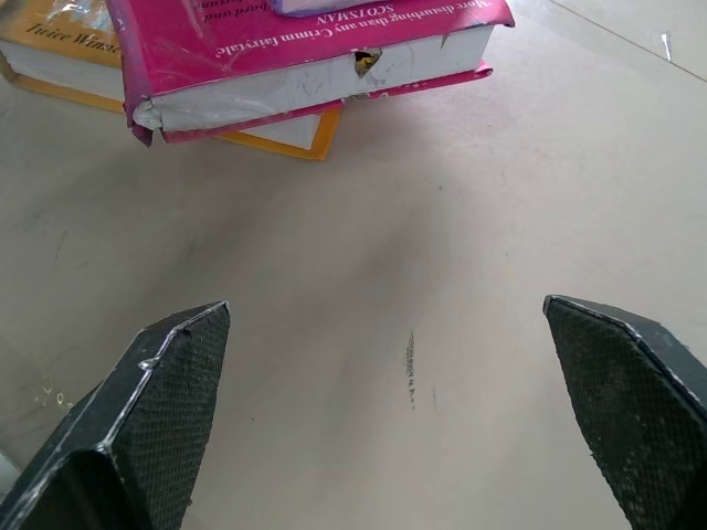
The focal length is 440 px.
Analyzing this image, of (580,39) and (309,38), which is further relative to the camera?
(580,39)

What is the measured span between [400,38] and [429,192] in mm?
72

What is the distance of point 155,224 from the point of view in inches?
7.47

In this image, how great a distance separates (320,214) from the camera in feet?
0.67

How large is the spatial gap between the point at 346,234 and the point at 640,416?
0.15m

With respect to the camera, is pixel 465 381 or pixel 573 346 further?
pixel 465 381

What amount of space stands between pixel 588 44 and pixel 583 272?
0.18 meters

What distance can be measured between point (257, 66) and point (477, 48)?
0.337ft

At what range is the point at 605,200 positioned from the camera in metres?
0.23

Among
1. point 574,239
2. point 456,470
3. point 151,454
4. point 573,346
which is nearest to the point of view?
point 151,454

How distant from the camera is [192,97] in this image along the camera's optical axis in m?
0.17

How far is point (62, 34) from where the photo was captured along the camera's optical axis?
0.20 m

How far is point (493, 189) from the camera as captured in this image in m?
0.23

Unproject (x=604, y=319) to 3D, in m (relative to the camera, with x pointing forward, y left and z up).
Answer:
(0.079, -0.047, -0.010)

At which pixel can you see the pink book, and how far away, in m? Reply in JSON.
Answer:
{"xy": [297, 56], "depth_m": 0.175}

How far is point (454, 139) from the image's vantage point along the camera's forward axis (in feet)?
0.78

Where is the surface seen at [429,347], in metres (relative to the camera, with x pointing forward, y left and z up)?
(0.181, -0.033, -0.034)

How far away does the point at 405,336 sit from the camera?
0.18 meters
